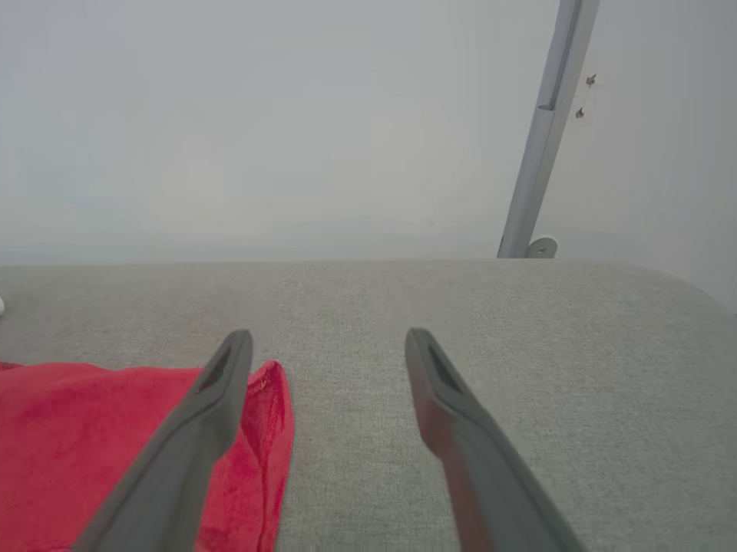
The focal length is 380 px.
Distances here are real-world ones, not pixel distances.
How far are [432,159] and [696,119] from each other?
371 millimetres

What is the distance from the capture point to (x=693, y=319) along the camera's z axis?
0.341 meters

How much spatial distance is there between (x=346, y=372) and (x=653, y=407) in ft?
0.656

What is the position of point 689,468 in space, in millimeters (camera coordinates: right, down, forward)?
(182, 109, 227)

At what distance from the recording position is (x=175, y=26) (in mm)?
377

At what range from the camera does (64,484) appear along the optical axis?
0.182m

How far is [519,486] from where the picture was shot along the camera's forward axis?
0.068 meters

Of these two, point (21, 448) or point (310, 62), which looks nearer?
point (21, 448)

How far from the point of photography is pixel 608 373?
28.2cm

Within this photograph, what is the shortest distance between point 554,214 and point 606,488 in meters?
0.489

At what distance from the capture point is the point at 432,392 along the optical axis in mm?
87

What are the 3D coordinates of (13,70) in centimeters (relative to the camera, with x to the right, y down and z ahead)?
(-41.2, -24.2, 37.8)

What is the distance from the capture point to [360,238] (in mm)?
562

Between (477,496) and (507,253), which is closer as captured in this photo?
(477,496)

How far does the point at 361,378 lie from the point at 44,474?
194 mm

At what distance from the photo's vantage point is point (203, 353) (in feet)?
0.878

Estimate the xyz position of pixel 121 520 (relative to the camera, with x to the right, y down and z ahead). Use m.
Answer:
(-0.037, 0.037, 0.052)

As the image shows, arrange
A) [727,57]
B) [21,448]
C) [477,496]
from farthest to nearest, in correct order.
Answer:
[727,57] > [21,448] > [477,496]

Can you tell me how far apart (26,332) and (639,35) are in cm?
73.1

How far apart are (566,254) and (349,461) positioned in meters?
0.589

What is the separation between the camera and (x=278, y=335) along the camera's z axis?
0.289 metres

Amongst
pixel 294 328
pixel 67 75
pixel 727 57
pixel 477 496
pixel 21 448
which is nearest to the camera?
pixel 477 496

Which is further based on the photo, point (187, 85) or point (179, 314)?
point (187, 85)
